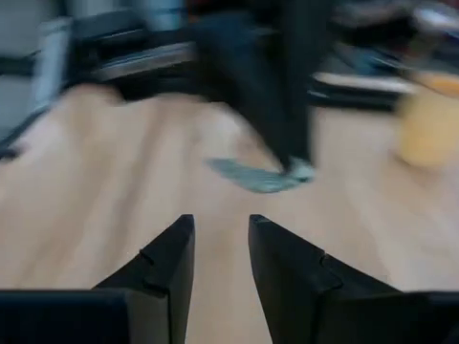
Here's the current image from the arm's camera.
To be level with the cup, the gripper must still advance 0.269 metres.
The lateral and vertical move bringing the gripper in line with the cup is 0.287 metres to the right and 0.001 metres up.
